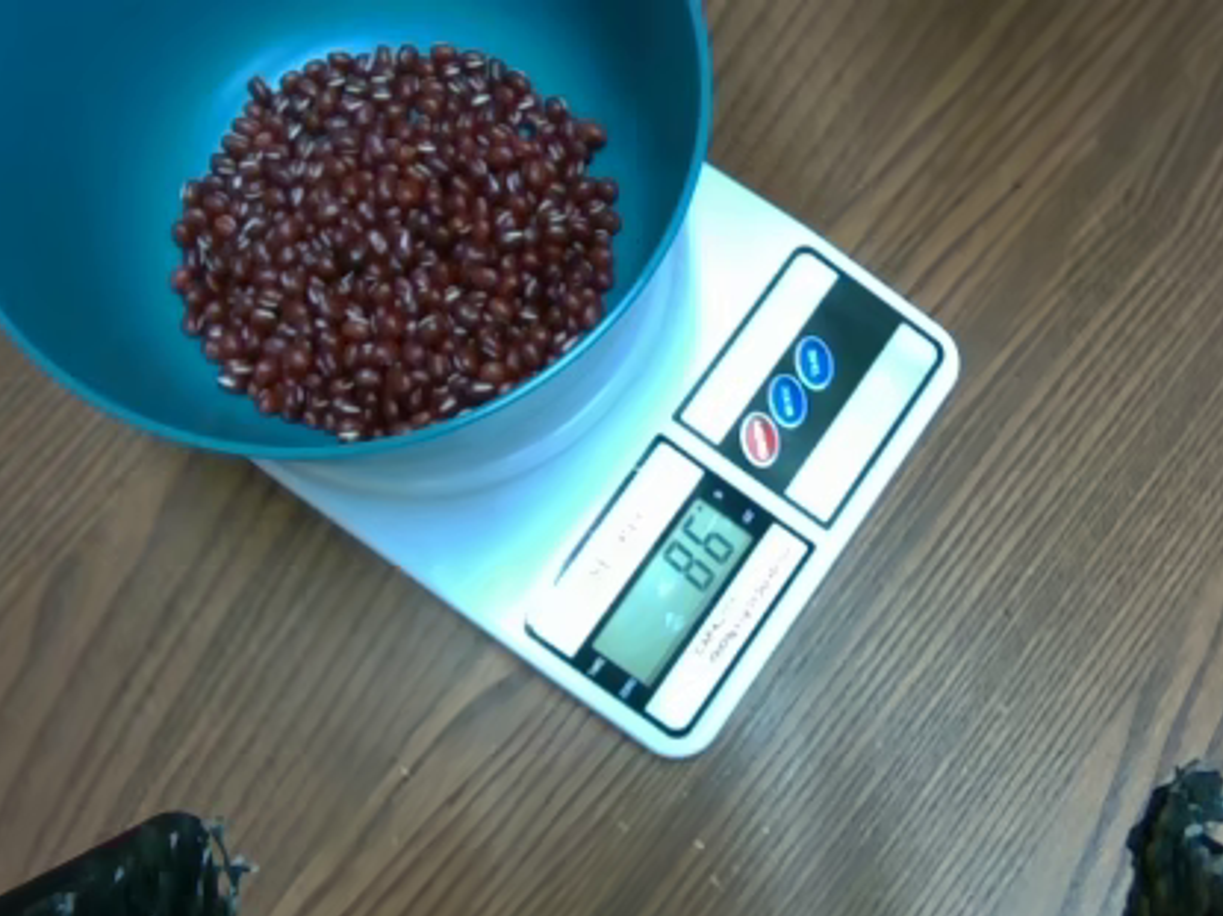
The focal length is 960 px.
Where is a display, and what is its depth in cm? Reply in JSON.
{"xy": [699, 555], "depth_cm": 27.2}
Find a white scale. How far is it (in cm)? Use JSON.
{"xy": [629, 540], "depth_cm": 27.0}
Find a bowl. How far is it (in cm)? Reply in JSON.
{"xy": [83, 86], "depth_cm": 23.2}
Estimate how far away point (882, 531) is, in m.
0.293
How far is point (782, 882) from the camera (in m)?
0.273
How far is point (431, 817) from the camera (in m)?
0.274
